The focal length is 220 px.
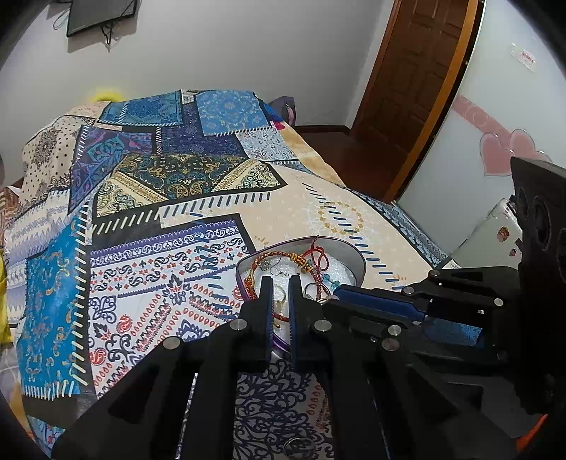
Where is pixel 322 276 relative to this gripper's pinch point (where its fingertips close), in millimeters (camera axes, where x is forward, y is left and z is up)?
(39, -31, -3)

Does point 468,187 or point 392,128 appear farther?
point 392,128

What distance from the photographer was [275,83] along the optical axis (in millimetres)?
1312

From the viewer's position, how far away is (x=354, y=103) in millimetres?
1818

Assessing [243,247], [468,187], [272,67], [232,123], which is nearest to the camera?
[243,247]

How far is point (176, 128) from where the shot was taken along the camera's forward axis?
49.2 centimetres

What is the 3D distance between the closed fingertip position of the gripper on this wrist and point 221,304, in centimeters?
6.8

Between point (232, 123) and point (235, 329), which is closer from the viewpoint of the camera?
point (235, 329)

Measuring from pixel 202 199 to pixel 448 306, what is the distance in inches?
9.45

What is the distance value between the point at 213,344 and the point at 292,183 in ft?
0.791

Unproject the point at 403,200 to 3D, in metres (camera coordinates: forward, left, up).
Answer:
(1.147, -0.710, 0.163)

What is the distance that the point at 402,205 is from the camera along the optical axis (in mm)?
1164

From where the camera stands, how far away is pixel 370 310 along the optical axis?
0.107m

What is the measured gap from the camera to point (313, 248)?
18.1cm

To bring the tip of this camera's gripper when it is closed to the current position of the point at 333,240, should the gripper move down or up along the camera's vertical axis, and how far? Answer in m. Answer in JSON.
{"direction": "up", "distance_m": 0.025}

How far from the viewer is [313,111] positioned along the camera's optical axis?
170.4cm

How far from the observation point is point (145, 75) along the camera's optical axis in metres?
0.797

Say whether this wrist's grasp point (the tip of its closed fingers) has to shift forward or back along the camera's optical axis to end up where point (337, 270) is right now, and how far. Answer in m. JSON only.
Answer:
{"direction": "forward", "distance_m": 0.043}

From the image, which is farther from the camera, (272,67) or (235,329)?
(272,67)

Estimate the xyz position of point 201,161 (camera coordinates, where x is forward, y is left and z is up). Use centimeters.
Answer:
(26.8, 11.0, 9.0)

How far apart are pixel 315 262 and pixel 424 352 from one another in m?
0.116

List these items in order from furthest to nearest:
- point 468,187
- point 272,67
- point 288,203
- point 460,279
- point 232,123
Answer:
1. point 272,67
2. point 468,187
3. point 232,123
4. point 288,203
5. point 460,279

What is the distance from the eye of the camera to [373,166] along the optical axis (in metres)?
1.751

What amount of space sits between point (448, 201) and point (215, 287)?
1.176 m

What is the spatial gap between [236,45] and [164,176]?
1273 millimetres

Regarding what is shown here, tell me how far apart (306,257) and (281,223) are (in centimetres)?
6.4

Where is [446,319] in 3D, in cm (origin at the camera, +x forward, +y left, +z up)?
(9.6, -9.9, -5.5)
